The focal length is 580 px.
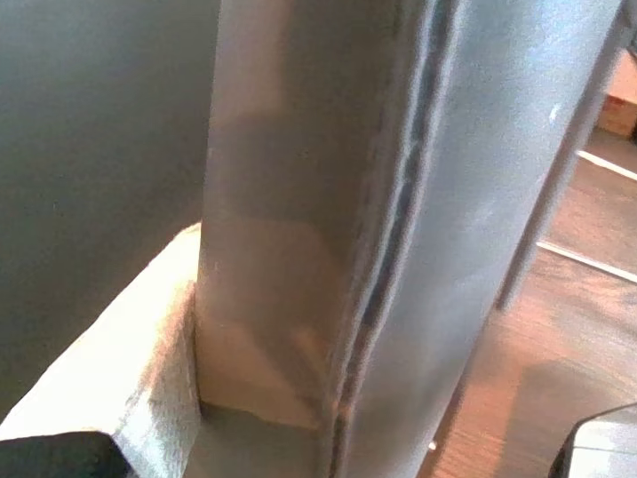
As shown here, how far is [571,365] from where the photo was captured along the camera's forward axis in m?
0.963

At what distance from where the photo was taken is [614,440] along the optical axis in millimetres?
568

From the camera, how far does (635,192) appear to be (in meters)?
1.395

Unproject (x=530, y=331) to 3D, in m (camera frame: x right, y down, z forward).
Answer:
(0.397, 0.172, 1.020)

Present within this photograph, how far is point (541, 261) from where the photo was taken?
3.828ft

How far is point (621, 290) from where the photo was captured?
1.121 metres

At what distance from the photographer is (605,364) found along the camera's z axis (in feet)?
3.168

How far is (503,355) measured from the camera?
975mm

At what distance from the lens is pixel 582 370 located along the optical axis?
37.67 inches

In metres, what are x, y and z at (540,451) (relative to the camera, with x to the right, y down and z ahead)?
(0.343, 0.329, 0.831)

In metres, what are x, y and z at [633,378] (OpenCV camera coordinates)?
(0.566, 0.249, 0.946)

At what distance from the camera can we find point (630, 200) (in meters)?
1.366
